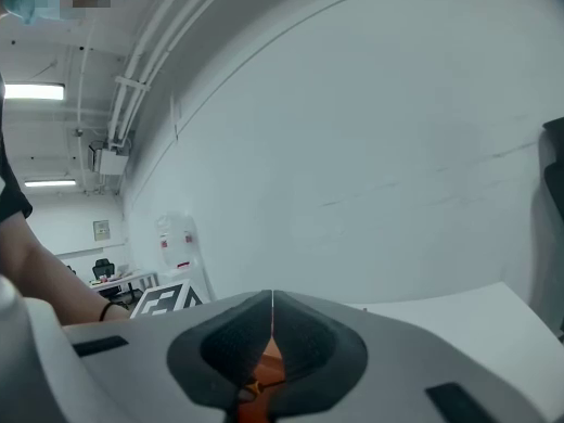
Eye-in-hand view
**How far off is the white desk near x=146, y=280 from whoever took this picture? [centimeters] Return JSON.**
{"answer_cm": 226.6}

